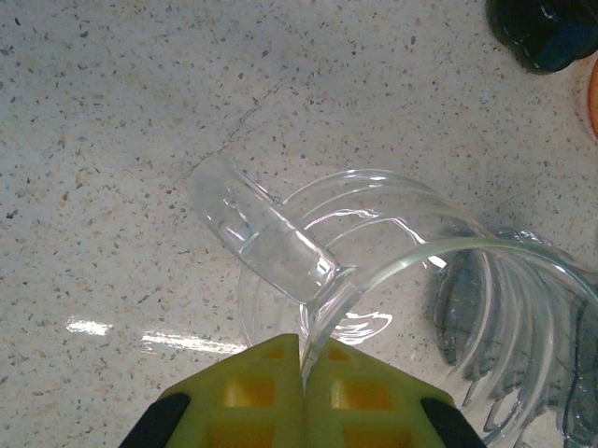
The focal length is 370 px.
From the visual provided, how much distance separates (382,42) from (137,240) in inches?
7.32

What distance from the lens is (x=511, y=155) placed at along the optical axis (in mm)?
256

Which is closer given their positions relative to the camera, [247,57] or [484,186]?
[247,57]

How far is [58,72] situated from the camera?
0.18 meters

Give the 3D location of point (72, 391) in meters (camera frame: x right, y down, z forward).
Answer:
(-0.126, 0.094, 0.200)

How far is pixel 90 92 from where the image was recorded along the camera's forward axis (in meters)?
0.18

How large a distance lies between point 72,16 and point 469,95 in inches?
9.29

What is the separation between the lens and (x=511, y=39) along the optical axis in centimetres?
23.3

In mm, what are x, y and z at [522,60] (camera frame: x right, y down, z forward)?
(151, -110, 242)

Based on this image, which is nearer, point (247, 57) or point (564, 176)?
point (247, 57)

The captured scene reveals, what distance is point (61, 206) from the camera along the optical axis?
0.19m

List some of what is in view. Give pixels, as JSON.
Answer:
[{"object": "clear handled vessel", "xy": [355, 261]}]

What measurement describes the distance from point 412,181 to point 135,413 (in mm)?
221

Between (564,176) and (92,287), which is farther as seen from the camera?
(564,176)

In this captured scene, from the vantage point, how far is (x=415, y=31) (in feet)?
0.74

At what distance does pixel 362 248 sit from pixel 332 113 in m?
0.09

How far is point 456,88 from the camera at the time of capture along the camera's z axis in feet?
0.78

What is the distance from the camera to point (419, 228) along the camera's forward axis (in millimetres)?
240
